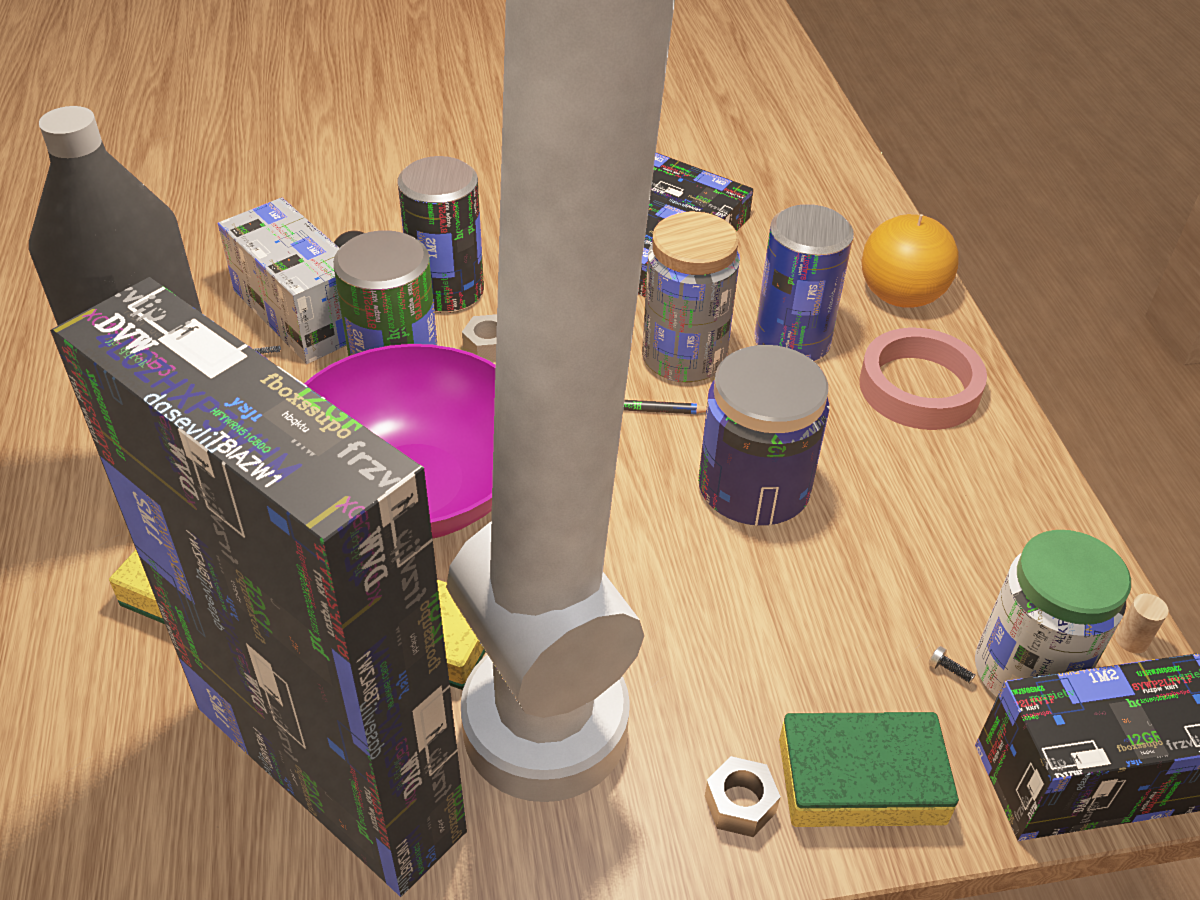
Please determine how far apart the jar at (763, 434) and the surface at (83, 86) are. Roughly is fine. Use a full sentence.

The straight-line distance between the jar at (763, 434) and the surface at (83, 86) is 920 mm.

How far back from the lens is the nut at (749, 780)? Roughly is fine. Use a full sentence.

The z-distance from the camera to the nut at (749, 780) is 742 mm.

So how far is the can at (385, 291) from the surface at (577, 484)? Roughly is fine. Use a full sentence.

The surface at (577, 484) lies at a distance from the can at (385, 291) of about 401 mm.

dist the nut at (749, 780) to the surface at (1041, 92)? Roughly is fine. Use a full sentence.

The surface at (1041, 92) lies at a distance from the nut at (749, 780) of about 2570 mm.

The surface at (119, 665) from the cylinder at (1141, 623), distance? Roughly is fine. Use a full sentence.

Measured point to point, the surface at (119, 665) and the cylinder at (1141, 623) are 679 mm apart.

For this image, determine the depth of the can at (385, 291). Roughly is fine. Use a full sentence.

Seen from the camera, the can at (385, 291) lies at a depth of 920 mm.

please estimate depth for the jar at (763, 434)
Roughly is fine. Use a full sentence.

From where the picture was taken, the jar at (763, 434) is about 832 mm away.

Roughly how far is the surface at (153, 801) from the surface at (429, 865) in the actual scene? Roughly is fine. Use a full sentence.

The real-world distance between the surface at (153, 801) and the surface at (429, 865) is approximately 176 mm.

